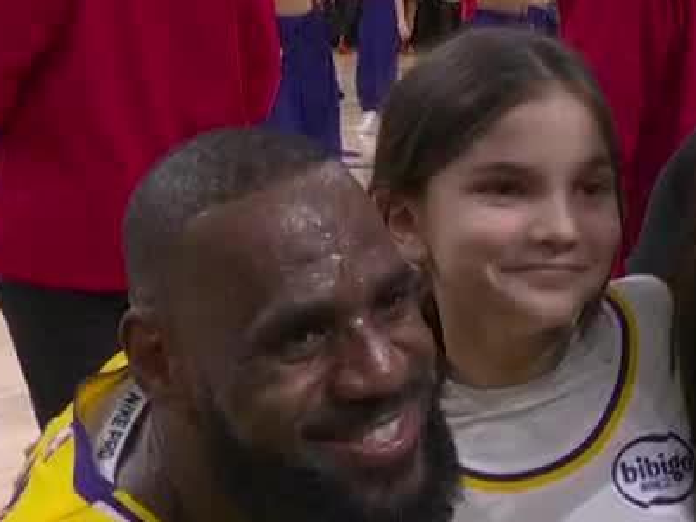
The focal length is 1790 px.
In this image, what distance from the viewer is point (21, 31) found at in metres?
3.04

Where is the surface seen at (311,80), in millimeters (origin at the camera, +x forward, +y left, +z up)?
(7393, 142, 727)

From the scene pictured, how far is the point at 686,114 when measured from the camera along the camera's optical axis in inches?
103

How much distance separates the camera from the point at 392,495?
4.47 feet

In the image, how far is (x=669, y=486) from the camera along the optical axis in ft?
4.76

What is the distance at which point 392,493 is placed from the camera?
4.47 feet

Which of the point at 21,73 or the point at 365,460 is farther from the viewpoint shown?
the point at 21,73

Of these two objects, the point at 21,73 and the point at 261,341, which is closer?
the point at 261,341

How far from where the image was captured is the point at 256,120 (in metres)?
3.39

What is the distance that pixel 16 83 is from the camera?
3095mm

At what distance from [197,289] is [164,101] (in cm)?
172

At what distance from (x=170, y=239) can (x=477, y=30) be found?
1.34ft

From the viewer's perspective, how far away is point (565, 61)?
1594 mm

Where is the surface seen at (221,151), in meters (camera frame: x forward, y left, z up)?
(1.48, 0.10, 0.09)

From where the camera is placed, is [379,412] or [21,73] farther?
[21,73]

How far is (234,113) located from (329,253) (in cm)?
184

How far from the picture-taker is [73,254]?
3051 mm

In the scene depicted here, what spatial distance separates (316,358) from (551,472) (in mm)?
211

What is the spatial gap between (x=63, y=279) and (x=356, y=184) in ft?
5.36

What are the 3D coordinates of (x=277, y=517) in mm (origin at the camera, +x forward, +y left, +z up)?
(1412, 56, -202)

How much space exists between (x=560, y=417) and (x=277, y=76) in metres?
1.99
